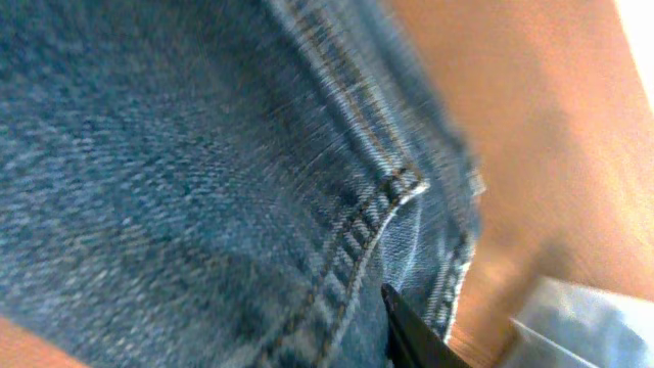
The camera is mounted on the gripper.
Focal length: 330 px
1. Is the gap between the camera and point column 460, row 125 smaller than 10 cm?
no
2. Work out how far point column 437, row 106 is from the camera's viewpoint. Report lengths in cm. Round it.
26 cm, roughly.
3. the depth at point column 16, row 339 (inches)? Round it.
About 6 in.
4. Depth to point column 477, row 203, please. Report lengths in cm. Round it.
Roughly 30 cm from the viewpoint.
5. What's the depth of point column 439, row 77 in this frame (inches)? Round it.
The camera is 10 in from point column 439, row 77.
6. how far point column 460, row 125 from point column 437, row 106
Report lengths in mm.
About 30 mm apart.
